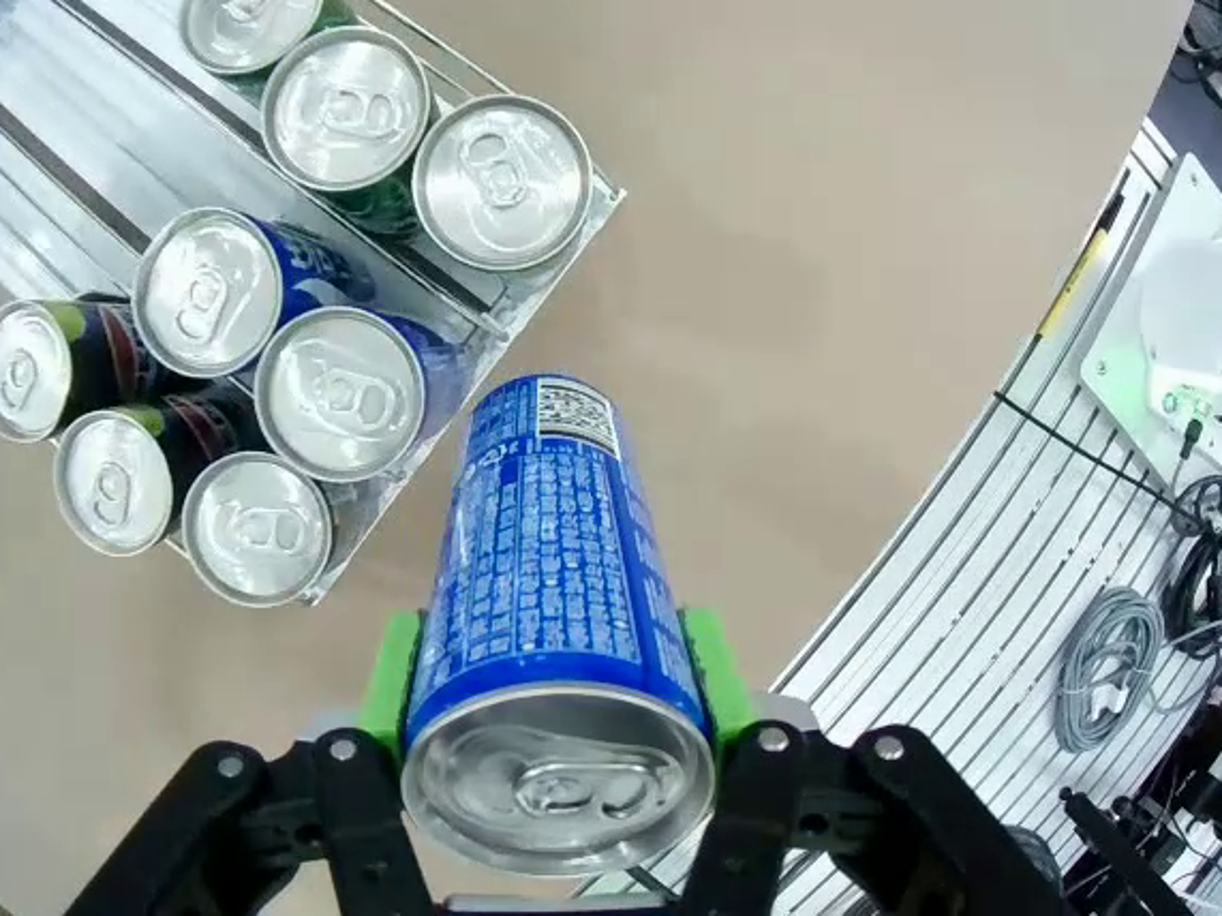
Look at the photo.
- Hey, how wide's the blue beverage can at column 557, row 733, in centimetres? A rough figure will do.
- Probably around 4cm.
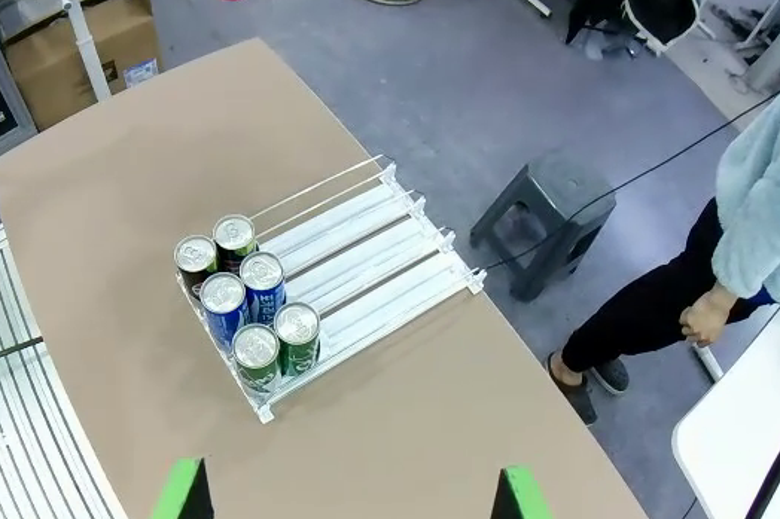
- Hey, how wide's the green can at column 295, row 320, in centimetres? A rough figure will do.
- Probably around 4cm.
